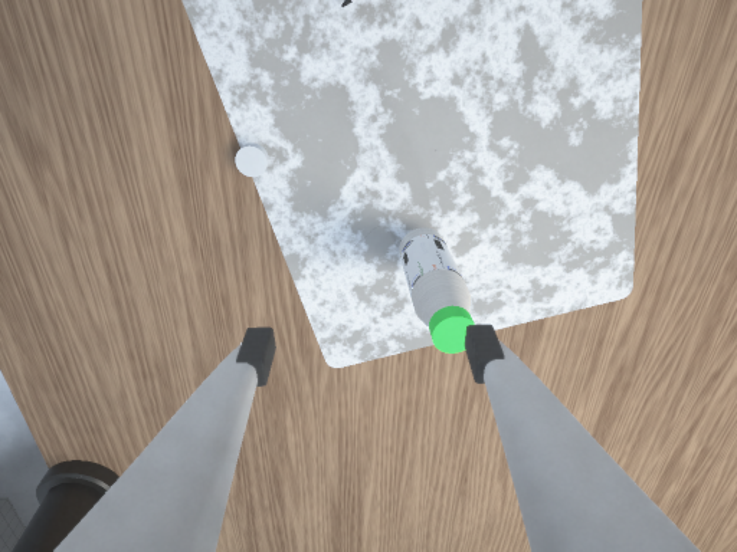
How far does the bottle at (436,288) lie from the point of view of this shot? About 32.1 centimeters.
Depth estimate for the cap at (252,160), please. About 35.8 centimeters.
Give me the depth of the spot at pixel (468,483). About 58.4 centimeters.
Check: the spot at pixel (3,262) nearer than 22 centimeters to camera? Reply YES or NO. NO.
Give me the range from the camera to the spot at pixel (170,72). About 33.6 centimeters.
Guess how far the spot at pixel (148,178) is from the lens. About 37.2 centimeters.
